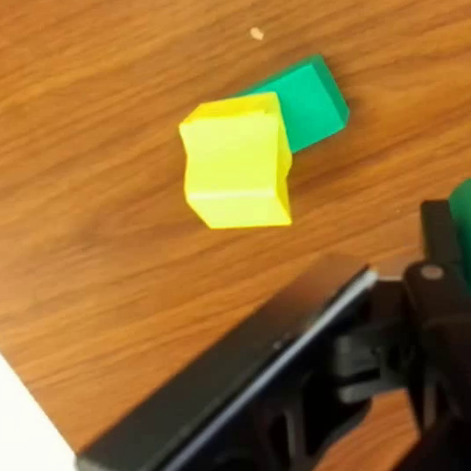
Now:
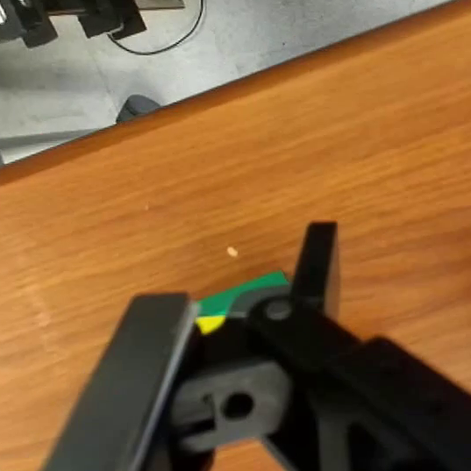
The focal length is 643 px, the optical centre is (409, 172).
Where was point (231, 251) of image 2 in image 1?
[255, 33]
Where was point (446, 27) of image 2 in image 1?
out of view
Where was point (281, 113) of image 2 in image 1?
out of view
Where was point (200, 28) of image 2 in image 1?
out of view
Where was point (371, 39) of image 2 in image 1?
out of view
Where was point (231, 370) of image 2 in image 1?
on the gripper
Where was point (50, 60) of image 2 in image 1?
out of view
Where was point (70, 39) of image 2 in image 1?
out of view
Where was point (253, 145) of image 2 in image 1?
out of view
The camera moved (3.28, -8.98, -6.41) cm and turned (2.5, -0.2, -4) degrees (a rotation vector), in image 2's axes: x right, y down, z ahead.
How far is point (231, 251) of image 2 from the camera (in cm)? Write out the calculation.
In image 1: (255, 33)
Lens distortion: small
Corrected for the turn = (255, 33) rotated by (-2.5, 0.2, 4) degrees = (268, 52)
Parallax in y = 52 - 251 = -199 px
Pixels from centre = 52 - 172 = -120 px
Depth = (focal length · move down - pixels from centre · move ahead) / parallax = (643 · (-8.98) - (-120) · (-6.41)) / (-199) = (-5774.14 - 769.2) / (-199) = -6543.34 / (-199) = 32.9 cm
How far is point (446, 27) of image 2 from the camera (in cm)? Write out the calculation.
In image 1: out of view, so can't triangulate
Depth ≈ 29.7 cm
